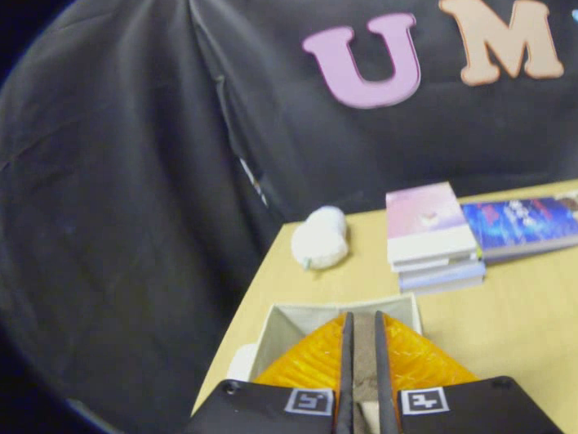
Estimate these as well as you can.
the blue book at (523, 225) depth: 37 cm
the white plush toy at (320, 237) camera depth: 58 cm
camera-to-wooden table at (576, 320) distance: 20 cm
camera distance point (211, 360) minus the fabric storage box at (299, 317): 31 cm
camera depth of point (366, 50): 56 cm
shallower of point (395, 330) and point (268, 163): Point (395, 330)
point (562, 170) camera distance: 49 cm
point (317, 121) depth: 76 cm
